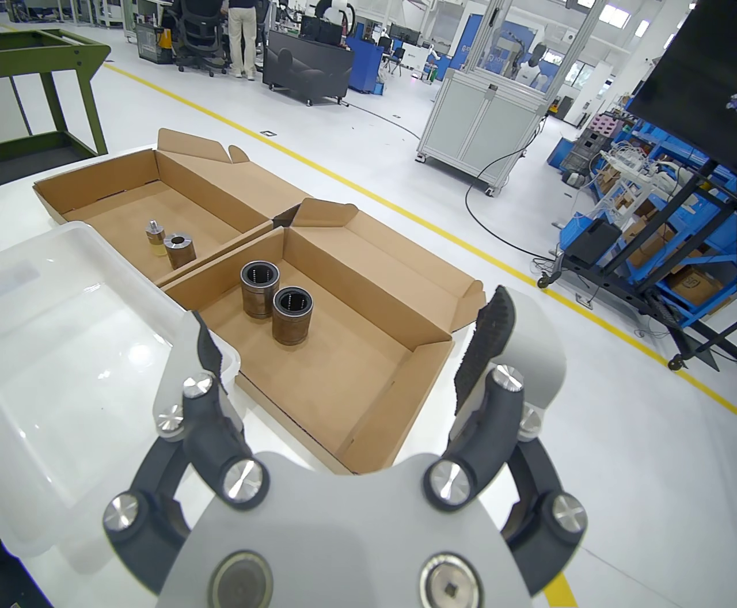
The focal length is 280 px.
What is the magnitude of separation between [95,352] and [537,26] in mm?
3902

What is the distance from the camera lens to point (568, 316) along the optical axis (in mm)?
1758

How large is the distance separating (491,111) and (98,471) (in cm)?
332.5

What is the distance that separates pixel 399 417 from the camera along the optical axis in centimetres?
30.0

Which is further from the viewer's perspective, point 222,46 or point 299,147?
point 222,46

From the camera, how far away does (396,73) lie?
7199 millimetres

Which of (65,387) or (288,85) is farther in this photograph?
(288,85)

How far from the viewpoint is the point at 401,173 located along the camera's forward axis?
2.661m

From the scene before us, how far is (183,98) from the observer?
2.576 m

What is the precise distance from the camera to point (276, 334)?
387 millimetres

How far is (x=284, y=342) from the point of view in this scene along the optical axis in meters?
0.390

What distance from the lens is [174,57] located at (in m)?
3.378

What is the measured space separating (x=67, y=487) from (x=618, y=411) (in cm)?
196.9

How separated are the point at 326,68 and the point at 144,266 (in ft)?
13.530

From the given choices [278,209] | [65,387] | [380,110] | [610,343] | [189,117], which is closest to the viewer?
[65,387]

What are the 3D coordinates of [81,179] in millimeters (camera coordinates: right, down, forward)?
(-487, -197, 454)

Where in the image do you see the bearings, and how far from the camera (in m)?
(259,288), 0.366 m

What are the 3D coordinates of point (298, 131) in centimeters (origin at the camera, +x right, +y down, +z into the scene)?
(-61.5, -159.9, 272.1)
